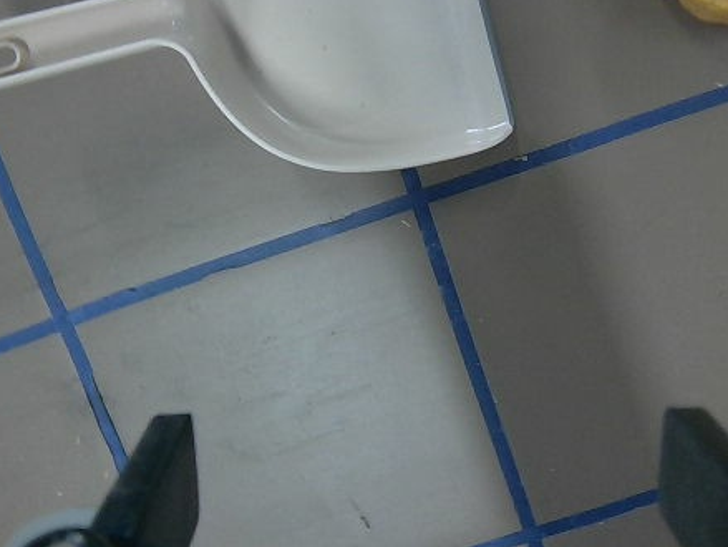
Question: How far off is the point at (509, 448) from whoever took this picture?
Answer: About 50.5cm

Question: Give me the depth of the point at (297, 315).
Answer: About 48.9cm

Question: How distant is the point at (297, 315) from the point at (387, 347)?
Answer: About 6.0cm

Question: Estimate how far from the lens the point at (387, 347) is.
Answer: About 49.2cm

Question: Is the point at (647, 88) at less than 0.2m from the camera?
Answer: No

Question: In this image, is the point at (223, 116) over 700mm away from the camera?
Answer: No

